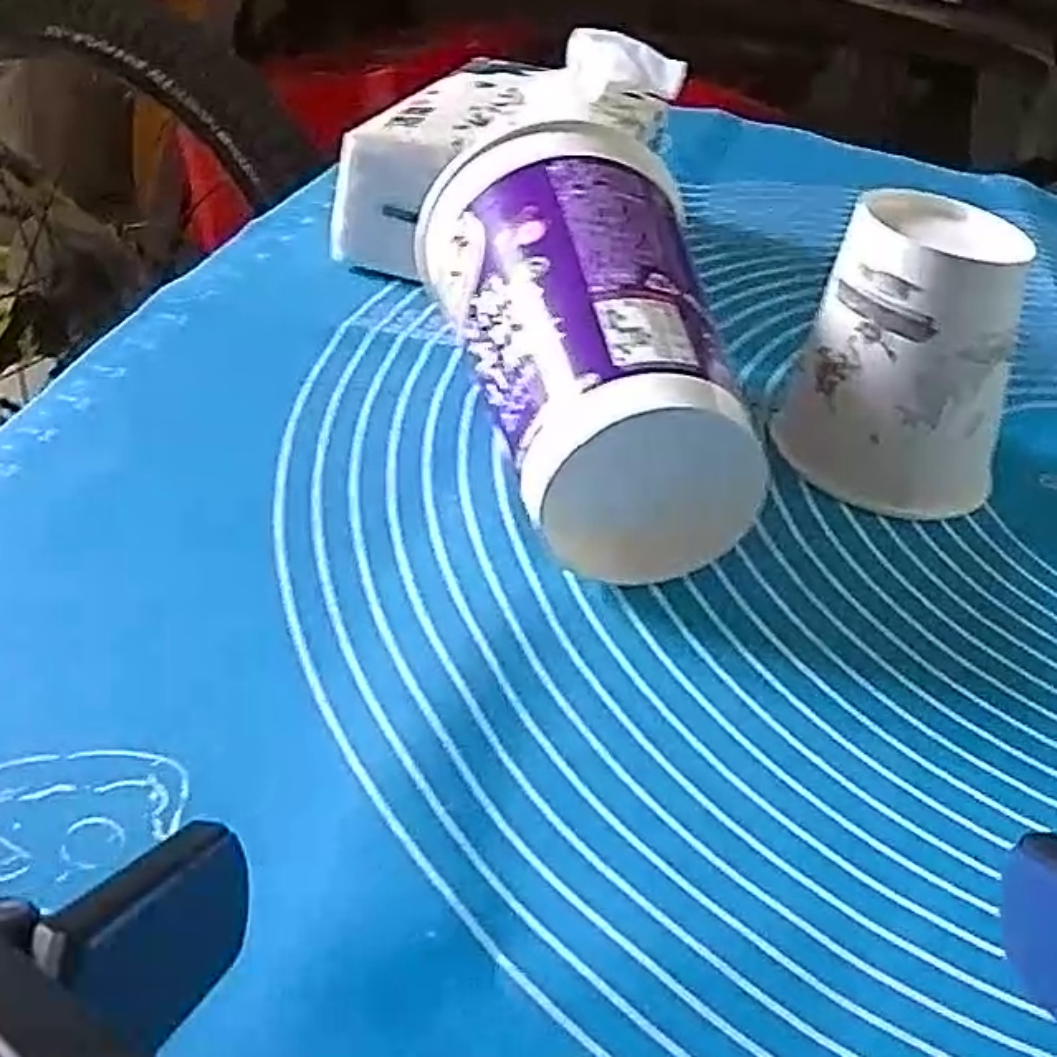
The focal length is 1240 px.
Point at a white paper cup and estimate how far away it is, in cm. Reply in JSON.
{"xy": [905, 361], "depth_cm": 31.5}
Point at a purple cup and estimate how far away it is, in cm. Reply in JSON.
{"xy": [588, 361], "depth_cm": 27.0}
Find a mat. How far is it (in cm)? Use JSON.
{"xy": [794, 756], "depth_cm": 25.3}
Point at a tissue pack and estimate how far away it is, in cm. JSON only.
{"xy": [389, 181], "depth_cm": 38.8}
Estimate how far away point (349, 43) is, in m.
1.234
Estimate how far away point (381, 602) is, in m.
0.271
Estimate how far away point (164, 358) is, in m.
0.343
